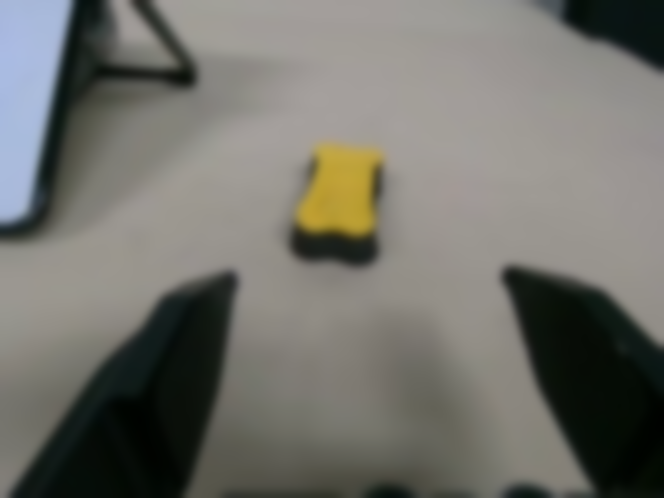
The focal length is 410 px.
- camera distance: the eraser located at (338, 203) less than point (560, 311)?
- Nope.
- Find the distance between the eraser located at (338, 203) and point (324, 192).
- Looks like 0.009 metres.
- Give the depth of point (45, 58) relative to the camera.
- Approximately 0.180 metres.
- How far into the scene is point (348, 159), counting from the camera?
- Looks like 0.193 metres.
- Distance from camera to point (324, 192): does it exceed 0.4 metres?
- Nope.
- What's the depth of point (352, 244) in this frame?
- Point (352, 244) sits about 0.164 metres away.
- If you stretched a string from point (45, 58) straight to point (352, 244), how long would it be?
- I get 0.160 metres.
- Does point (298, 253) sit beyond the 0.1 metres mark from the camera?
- Yep.
